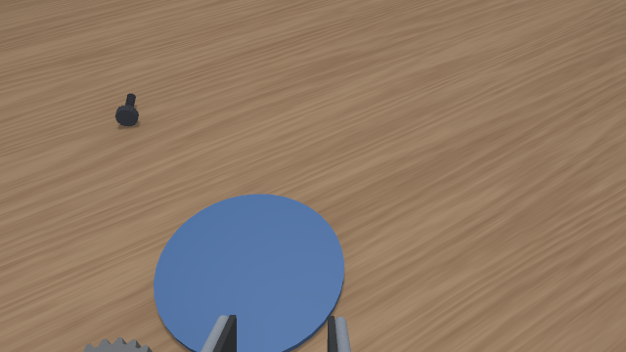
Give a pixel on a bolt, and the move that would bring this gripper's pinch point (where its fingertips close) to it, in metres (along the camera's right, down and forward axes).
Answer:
(127, 112), offset (-0.115, -0.097, 0.154)

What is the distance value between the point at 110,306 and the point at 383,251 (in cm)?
13.7

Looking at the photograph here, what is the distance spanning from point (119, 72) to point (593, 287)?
1.147ft

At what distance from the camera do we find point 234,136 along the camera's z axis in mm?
289

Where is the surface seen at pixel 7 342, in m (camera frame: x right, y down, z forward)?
(-0.138, 0.075, 0.194)

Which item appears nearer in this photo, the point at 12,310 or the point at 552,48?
the point at 12,310

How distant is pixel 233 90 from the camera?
1.067 feet

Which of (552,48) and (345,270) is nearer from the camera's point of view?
(345,270)

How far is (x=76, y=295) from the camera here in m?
0.21

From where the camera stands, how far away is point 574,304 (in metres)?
0.20

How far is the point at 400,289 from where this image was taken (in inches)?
8.17

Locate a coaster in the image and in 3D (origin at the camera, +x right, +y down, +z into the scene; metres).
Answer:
(250, 274), at (-0.030, 0.048, 0.211)

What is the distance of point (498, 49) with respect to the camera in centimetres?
35.7

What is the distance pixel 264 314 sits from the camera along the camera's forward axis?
0.644 ft

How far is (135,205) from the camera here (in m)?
0.25

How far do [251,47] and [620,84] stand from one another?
289mm

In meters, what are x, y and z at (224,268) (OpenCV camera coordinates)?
(-0.044, 0.046, 0.213)

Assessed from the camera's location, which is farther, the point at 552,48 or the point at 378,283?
the point at 552,48

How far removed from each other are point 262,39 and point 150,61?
96mm
